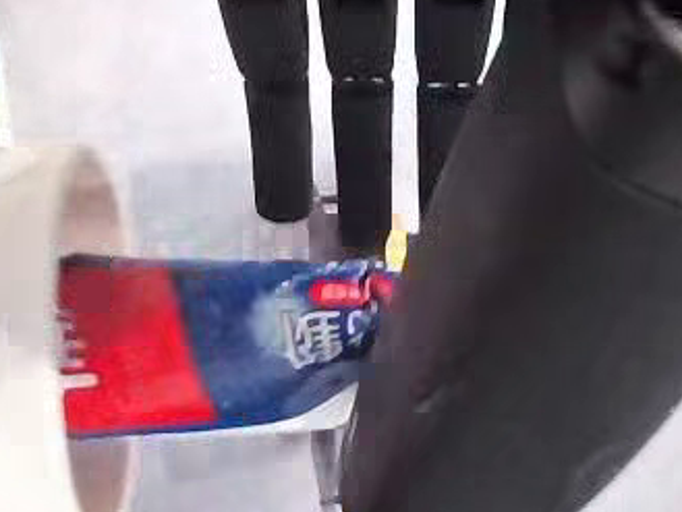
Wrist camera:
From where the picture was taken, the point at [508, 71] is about 5.3 centimetres away.
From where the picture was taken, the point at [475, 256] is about 6.2 centimetres away.
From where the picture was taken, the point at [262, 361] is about 10.9 centimetres away.
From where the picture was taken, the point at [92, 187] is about 13.7 centimetres away.
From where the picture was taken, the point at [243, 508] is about 62.1 centimetres away.
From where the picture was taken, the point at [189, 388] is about 10.8 centimetres away.
